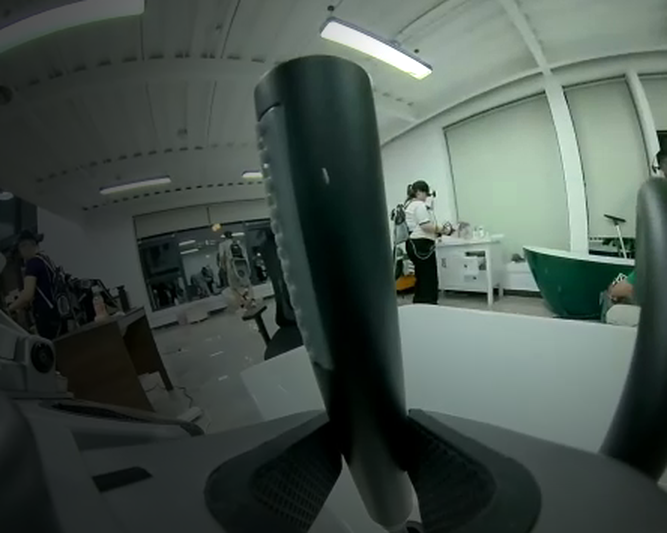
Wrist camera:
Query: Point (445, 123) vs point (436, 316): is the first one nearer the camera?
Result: No.
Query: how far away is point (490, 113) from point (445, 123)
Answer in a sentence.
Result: The segment joining point (445, 123) and point (490, 113) has a length of 0.70 metres.
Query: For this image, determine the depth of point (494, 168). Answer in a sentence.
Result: Point (494, 168) lies at roughly 2.49 metres from the camera.
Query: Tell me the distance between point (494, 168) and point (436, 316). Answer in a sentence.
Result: Point (494, 168) and point (436, 316) are 2.87 metres apart.
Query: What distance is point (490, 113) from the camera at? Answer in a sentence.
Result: Seen from the camera, point (490, 113) lies at a depth of 2.37 metres.
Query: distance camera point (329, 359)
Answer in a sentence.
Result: The distance between the lens and point (329, 359) is 0.06 metres.
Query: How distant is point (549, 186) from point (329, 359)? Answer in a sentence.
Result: Point (329, 359) and point (549, 186) sit about 3.30 metres from each other.
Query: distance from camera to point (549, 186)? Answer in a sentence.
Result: The distance between the camera and point (549, 186) comes out to 1.94 metres.
